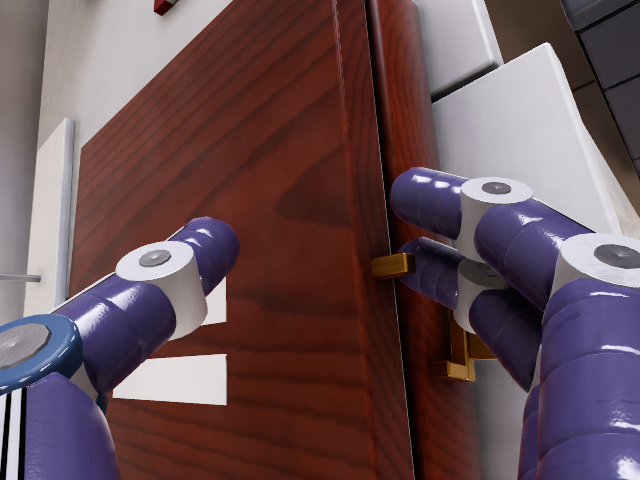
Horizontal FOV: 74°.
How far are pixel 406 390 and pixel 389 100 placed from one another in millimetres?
104

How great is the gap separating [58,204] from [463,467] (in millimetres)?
498

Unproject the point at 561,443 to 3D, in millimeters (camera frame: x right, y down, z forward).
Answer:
(27, 23, 48)

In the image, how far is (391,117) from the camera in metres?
0.16

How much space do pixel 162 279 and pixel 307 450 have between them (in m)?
0.07

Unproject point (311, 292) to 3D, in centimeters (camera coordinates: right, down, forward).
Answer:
(-0.3, 1.7, 13.4)

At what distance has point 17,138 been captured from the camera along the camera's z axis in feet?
2.09

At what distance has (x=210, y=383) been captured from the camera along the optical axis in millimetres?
164

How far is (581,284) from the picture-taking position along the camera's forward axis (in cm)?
6.8

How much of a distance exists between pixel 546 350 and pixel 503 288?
4.4 centimetres

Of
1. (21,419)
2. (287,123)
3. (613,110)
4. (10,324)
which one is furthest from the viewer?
(613,110)

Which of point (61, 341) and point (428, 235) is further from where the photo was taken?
point (428, 235)

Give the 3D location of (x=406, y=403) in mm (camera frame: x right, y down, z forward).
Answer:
(26, 49, 127)

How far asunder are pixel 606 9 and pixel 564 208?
0.19 m

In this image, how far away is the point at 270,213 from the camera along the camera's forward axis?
15.4 cm

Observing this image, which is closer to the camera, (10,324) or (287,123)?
(10,324)

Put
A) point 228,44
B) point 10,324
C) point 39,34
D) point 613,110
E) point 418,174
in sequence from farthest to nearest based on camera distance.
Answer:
1. point 39,34
2. point 613,110
3. point 228,44
4. point 418,174
5. point 10,324

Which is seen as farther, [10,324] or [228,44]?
[228,44]

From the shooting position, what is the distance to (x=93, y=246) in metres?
0.27

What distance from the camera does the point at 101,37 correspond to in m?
0.51

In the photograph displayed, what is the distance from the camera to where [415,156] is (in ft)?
0.55

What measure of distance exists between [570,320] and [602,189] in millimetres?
105

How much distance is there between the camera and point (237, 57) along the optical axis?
0.605ft
